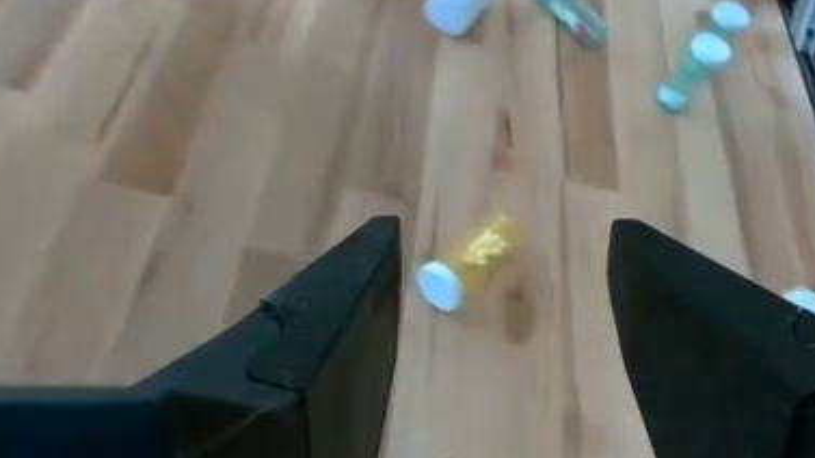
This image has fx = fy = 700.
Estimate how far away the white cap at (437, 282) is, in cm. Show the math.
Physical span: about 2.8 cm
Edge pixels: (422, 267), (460, 305)
Apparent span = sqrt((460 - 422)^2 + (305 - 267)^2) = 54 px
Depth = focal length * physical span / apparent span = 700 * 2.8 / 54 = 36.3 cm
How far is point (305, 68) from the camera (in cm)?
44.6
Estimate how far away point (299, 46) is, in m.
0.454
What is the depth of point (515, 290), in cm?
39.0
